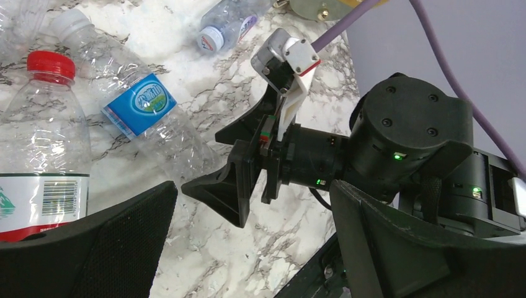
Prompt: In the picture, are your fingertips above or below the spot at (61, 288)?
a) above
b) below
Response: a) above

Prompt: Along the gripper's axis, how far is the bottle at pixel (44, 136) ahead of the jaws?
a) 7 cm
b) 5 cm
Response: a) 7 cm

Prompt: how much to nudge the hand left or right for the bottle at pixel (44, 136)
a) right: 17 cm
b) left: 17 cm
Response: b) left: 17 cm

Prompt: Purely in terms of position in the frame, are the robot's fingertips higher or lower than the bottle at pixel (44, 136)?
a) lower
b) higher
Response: a) lower

